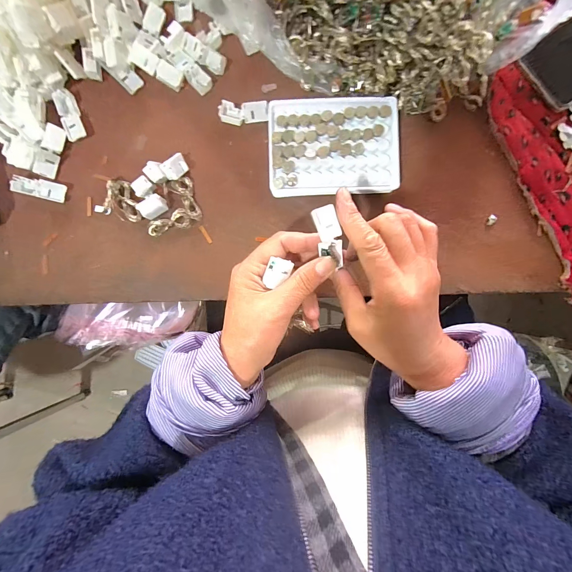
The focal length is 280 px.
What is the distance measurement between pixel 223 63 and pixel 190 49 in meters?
0.04

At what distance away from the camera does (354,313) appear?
24.1 cm

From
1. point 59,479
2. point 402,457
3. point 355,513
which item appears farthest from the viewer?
point 59,479

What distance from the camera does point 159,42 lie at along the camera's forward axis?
0.32 m

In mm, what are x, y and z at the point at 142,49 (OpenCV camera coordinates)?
(-154, -255, 306)

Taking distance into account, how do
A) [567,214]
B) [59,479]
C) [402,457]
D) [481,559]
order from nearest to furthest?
[481,559] < [402,457] < [59,479] < [567,214]

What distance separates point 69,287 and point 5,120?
0.641ft

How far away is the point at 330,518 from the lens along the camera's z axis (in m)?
0.20

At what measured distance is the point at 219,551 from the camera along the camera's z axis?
0.17 metres

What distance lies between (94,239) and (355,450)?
34.7 cm

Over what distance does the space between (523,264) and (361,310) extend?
22.3 centimetres

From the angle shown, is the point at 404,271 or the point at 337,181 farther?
the point at 337,181

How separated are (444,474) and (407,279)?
14.2cm

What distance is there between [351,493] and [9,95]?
1.673 ft

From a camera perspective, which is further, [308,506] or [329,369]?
[329,369]

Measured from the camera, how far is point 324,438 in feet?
0.89

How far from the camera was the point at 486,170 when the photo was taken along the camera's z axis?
31.5 centimetres

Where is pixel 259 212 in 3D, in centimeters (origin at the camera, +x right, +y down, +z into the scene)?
(-3.1, -8.4, 32.5)

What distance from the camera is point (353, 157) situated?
292 mm

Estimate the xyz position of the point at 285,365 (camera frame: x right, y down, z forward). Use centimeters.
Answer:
(-0.1, 12.5, 44.4)

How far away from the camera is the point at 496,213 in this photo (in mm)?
315

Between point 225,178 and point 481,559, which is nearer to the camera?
point 481,559

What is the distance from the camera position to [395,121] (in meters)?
0.29
